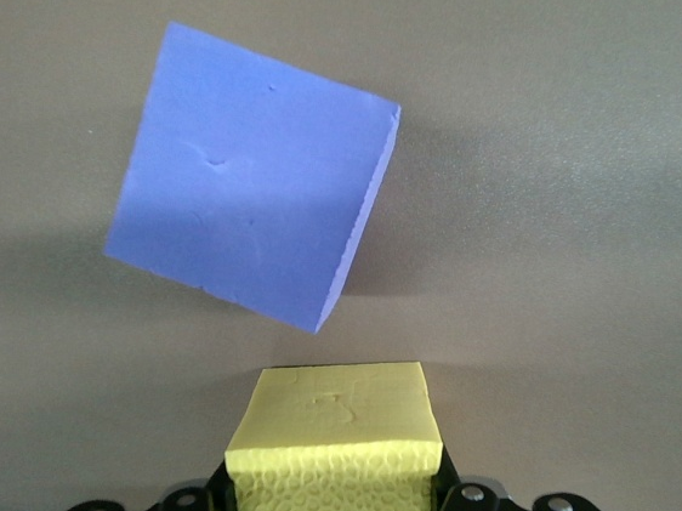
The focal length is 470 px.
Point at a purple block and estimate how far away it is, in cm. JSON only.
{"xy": [260, 162], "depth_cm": 11.4}
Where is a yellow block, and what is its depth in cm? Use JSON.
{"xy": [335, 449], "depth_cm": 12.4}
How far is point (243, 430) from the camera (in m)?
0.13
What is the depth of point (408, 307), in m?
0.18
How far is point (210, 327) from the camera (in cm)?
18.2
